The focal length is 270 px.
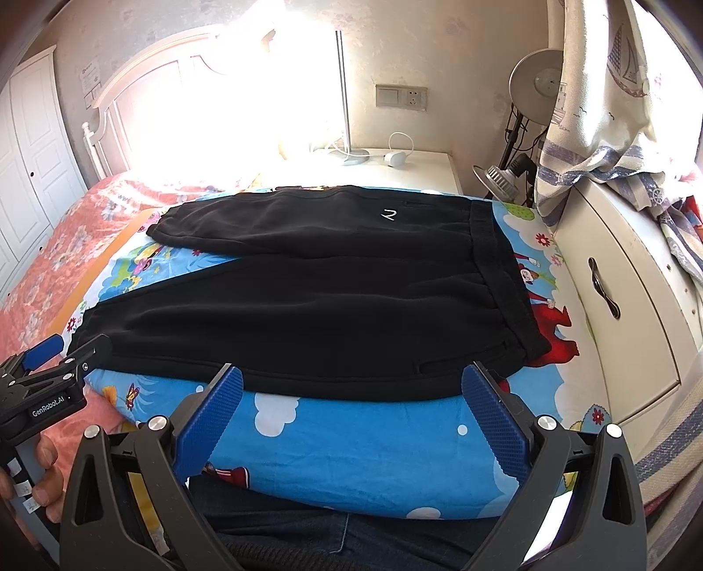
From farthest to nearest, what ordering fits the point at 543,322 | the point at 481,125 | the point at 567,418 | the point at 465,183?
the point at 465,183 → the point at 481,125 → the point at 543,322 → the point at 567,418

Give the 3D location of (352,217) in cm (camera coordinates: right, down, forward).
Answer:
(-0.4, -13.2, 46.7)

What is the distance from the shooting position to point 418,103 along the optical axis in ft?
2.37

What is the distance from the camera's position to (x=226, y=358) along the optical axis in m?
0.31

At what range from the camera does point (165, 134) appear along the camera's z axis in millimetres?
862

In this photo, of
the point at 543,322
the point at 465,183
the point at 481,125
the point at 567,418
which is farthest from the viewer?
the point at 465,183

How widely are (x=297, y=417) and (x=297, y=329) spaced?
110 mm

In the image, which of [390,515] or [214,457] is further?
[214,457]

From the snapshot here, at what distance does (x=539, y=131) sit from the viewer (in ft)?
1.89

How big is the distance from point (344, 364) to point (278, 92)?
3.039 feet

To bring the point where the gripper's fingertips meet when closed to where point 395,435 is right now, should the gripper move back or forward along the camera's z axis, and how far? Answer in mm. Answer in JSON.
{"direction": "forward", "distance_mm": 127}

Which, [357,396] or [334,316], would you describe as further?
[334,316]

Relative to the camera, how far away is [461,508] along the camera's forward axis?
7.65 inches

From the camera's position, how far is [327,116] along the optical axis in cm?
80.9

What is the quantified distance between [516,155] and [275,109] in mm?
843

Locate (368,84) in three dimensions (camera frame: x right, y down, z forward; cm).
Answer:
(4.8, -68.9, 70.5)

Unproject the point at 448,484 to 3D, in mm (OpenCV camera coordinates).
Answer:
(97, 197, 214)

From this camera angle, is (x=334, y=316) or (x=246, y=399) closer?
(x=246, y=399)

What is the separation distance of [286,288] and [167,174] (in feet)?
3.18

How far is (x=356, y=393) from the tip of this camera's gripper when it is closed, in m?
0.17

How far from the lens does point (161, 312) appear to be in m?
0.36

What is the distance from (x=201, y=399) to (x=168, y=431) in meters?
0.02

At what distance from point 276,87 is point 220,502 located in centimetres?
108.3

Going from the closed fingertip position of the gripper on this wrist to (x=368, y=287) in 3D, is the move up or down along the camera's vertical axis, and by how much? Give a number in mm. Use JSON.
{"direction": "up", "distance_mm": 43}

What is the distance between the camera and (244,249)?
43.9cm

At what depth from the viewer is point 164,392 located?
290 millimetres

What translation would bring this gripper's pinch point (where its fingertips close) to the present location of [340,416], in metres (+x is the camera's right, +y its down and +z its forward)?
(-0.016, 0.099, 0.145)
